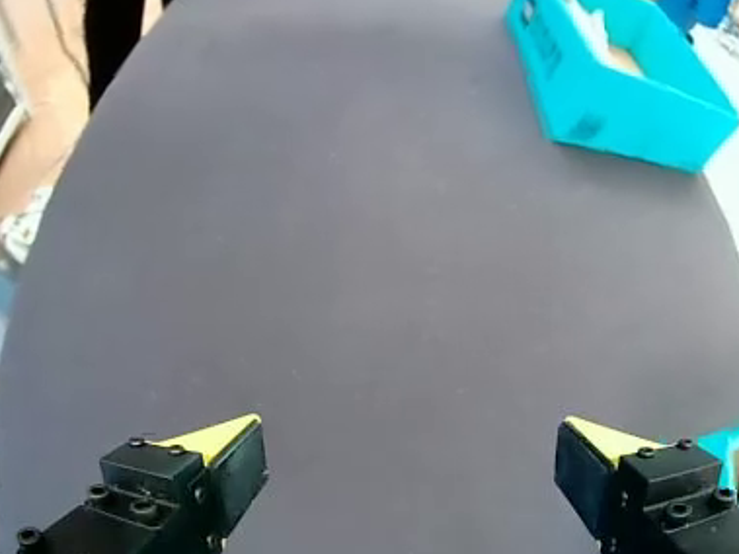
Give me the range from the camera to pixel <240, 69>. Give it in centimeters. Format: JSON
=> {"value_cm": 50.6}
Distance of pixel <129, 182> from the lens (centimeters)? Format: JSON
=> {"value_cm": 41.1}
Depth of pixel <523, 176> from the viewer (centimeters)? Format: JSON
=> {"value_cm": 45.5}
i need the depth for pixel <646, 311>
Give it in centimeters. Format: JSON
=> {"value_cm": 38.8}
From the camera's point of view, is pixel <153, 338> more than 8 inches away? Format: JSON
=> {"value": true}
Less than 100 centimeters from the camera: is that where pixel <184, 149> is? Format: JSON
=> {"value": true}
